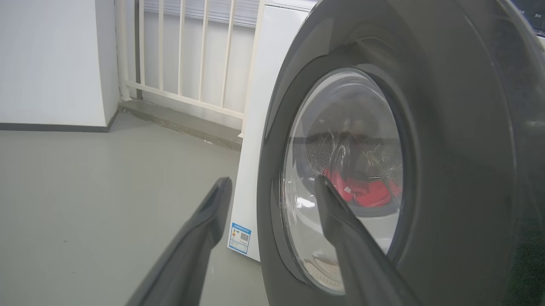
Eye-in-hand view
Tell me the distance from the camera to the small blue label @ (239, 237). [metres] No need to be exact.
0.7 metres

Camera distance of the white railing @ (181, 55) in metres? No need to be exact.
1.4 metres

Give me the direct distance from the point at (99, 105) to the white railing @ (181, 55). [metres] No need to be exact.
0.7 metres

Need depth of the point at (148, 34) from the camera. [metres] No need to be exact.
1.5 metres

